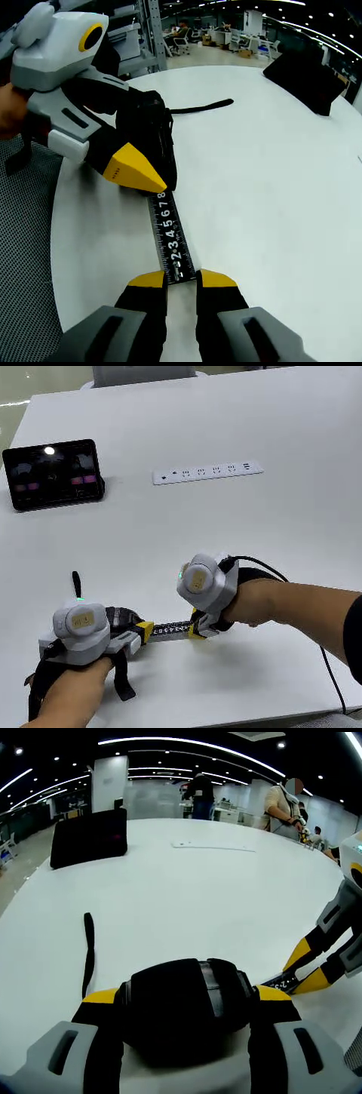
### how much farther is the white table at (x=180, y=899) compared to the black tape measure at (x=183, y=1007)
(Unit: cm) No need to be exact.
20

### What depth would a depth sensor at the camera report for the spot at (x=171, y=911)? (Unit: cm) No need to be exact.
24

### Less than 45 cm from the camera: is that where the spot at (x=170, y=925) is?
Yes.

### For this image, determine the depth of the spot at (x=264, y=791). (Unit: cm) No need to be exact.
405

